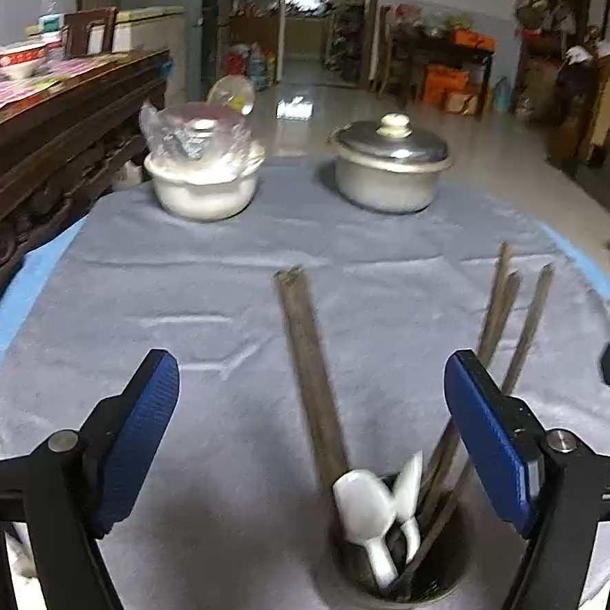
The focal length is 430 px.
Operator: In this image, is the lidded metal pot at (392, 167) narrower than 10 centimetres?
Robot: No.
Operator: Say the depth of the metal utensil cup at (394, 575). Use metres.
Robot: 0.194 metres.
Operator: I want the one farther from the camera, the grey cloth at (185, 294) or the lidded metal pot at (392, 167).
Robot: The lidded metal pot.
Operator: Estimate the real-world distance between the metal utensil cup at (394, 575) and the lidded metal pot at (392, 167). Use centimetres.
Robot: 54.7 centimetres.
